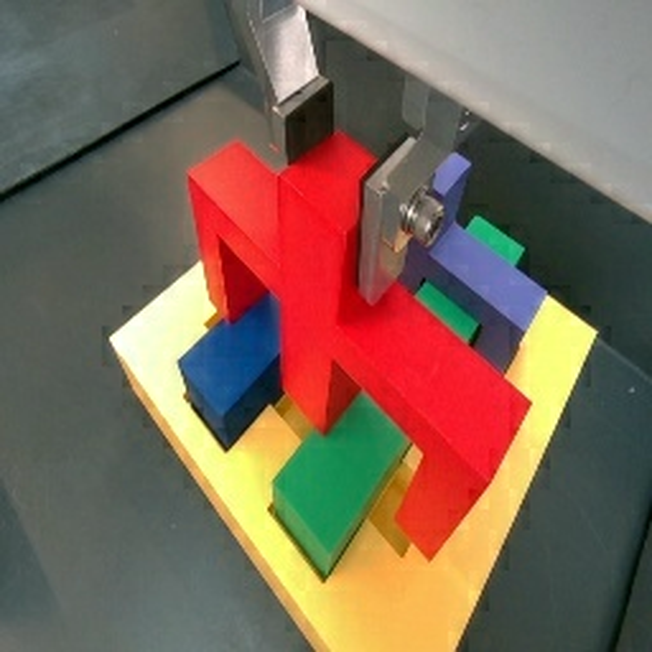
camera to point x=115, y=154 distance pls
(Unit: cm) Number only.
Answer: 41.9
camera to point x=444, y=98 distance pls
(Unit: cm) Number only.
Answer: 9.9
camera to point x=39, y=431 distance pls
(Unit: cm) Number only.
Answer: 27.5
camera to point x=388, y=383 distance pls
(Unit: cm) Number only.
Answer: 13.9
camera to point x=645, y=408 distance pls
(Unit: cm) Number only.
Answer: 30.6
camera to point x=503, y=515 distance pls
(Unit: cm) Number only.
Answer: 20.9
